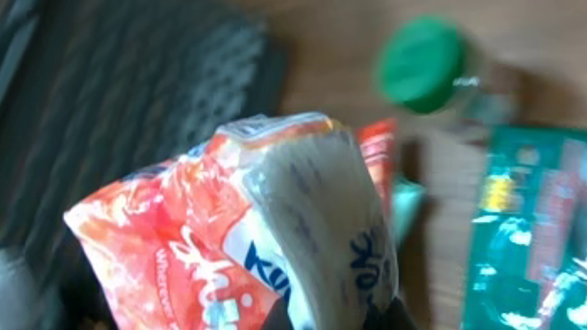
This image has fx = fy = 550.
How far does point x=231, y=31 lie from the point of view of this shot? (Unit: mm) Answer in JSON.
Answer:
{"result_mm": 596}
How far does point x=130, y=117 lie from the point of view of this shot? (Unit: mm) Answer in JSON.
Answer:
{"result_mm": 533}
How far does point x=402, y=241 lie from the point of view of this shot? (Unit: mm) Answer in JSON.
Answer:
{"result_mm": 426}
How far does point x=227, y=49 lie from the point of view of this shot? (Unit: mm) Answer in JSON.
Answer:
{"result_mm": 596}
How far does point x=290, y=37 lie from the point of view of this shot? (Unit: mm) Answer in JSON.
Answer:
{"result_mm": 669}
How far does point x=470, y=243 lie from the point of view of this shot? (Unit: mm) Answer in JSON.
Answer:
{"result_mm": 359}
